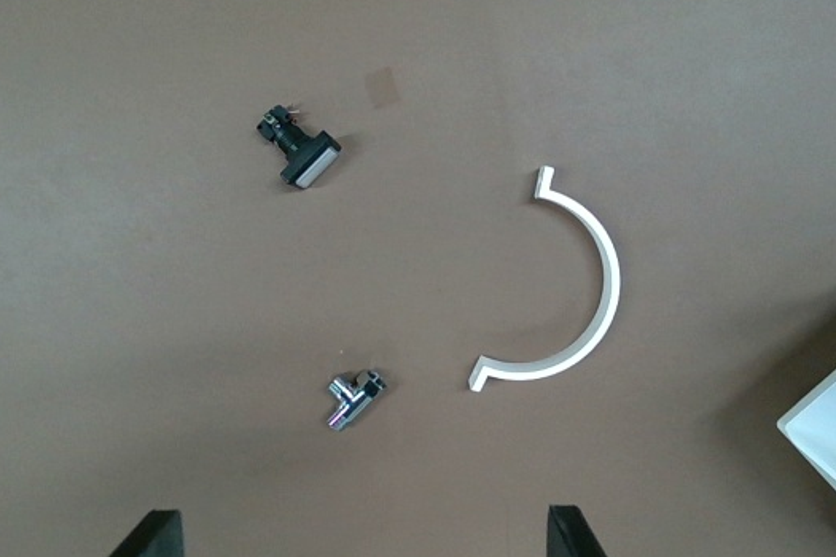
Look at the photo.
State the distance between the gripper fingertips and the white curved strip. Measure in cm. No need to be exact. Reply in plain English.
Measured at the fingertips, my distance to the white curved strip is 37 cm.
